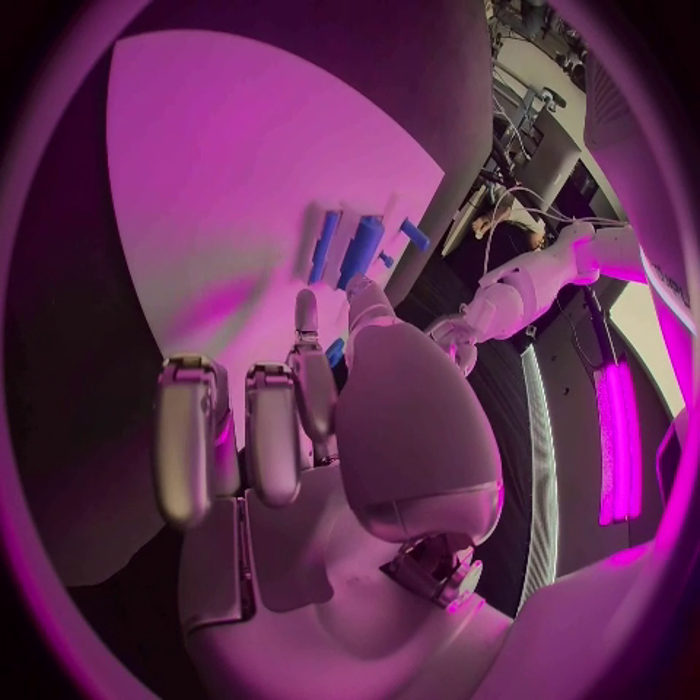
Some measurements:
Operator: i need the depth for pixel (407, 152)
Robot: Roughly 16.2 centimetres
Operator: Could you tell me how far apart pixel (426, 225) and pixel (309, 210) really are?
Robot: Roughly 36.2 centimetres
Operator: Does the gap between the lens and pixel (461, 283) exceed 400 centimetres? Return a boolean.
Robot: False
